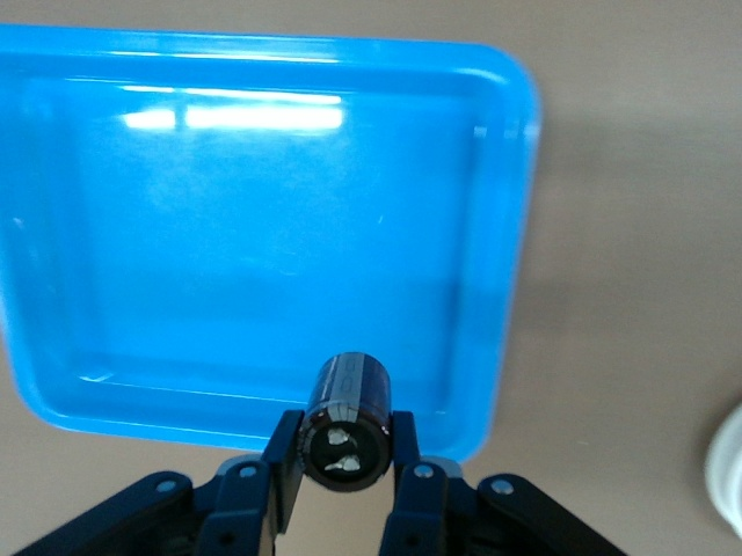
<question>If you cut the picture in two and binned the half without the part of the blue tray located at [233, 211], which half, left or right, did you bin?</question>
<answer>Right</answer>
<question>The blue tray located at [233, 211] would linger in the frame longest under a pan in which direction, left or right?</question>
<answer>Left</answer>
